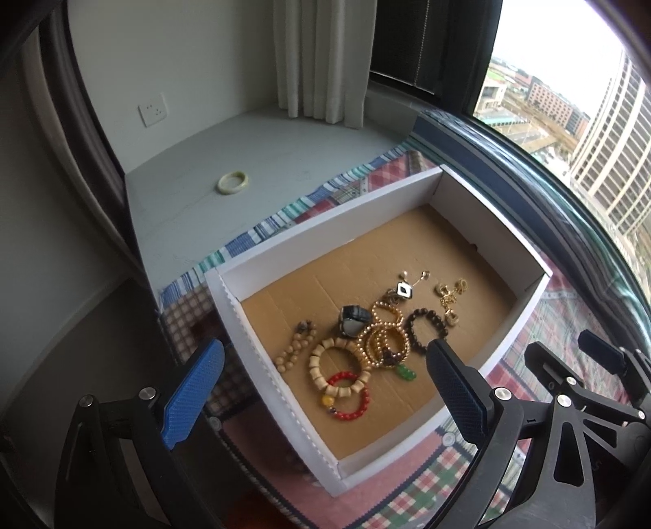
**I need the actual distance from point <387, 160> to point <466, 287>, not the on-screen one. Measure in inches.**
Approximately 15 inches.

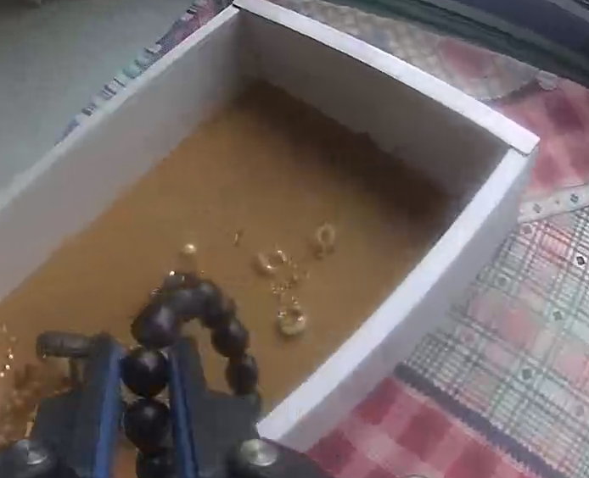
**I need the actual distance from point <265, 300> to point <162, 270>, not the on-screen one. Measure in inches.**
Approximately 4 inches.

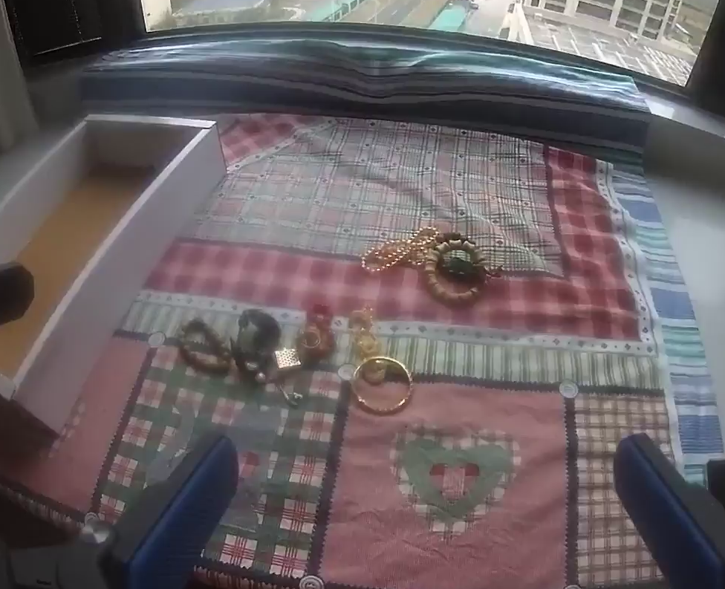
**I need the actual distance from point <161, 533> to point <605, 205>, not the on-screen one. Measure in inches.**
Approximately 29 inches.

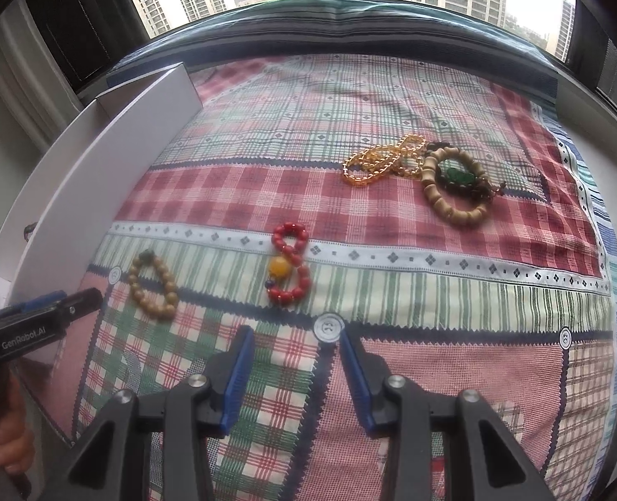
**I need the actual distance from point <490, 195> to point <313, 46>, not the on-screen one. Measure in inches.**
Approximately 17 inches.

